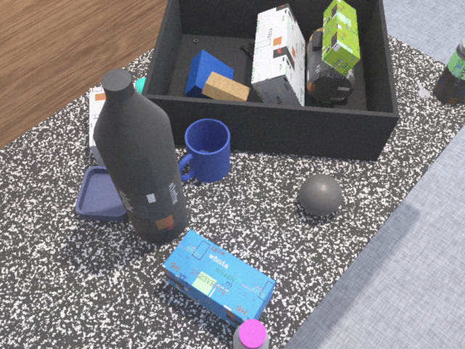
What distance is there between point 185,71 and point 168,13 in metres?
0.122

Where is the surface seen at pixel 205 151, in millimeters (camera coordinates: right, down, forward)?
(-47, -41, 747)

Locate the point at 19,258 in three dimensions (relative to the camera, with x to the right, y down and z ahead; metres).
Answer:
(-0.326, 0.128, 0.644)

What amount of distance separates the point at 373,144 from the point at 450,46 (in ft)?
4.795

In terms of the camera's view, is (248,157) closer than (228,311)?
No

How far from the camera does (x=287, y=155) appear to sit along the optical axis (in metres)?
0.748

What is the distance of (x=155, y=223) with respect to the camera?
595mm

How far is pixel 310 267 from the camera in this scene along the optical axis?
0.639m

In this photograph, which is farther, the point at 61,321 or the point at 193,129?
the point at 193,129

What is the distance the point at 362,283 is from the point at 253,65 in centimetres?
84.4

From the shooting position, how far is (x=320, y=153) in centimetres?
73.8

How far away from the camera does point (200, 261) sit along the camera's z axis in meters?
0.567

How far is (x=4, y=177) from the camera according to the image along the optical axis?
0.722m

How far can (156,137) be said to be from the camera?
0.463m

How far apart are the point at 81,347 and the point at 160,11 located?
2.508 feet

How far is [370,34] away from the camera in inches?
32.45

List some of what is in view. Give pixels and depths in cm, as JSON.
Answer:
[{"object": "box", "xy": [224, 89], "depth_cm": 70.8}, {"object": "ball", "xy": [320, 195], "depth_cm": 63.4}]

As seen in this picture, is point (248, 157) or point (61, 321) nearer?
point (61, 321)
